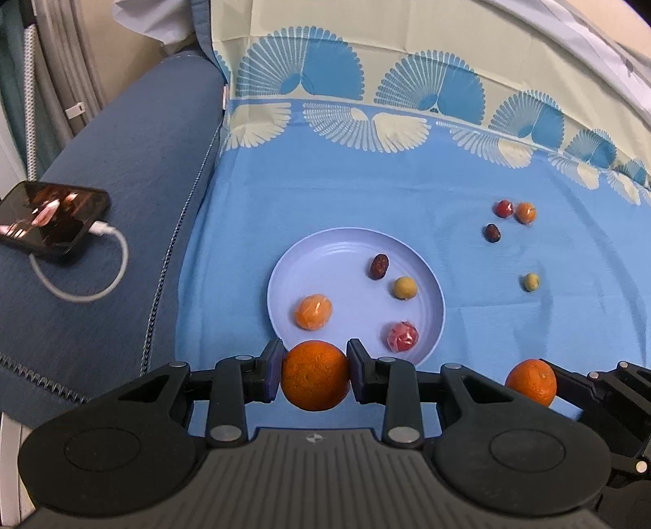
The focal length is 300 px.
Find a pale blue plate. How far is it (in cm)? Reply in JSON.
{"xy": [326, 248], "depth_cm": 37.3}
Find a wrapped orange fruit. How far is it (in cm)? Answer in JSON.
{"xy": [313, 311], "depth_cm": 30.4}
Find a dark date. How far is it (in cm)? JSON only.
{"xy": [379, 267], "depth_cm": 35.1}
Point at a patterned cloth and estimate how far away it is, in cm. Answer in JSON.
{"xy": [407, 98], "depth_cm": 56.0}
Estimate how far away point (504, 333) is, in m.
0.323
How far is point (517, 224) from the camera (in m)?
0.437
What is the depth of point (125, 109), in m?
0.320
